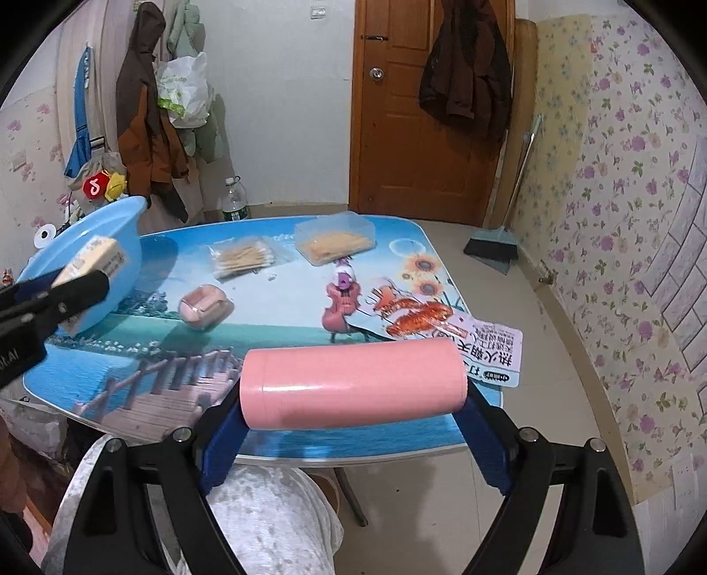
- Planning a pinch grasp: is the pink roll narrower than the 20 mm finger gap? (Y/N)
- N.
- Guess how far the pink roll is from the lens. Use a full sentence.
- The camera's distance to the pink roll comes out to 94 mm.
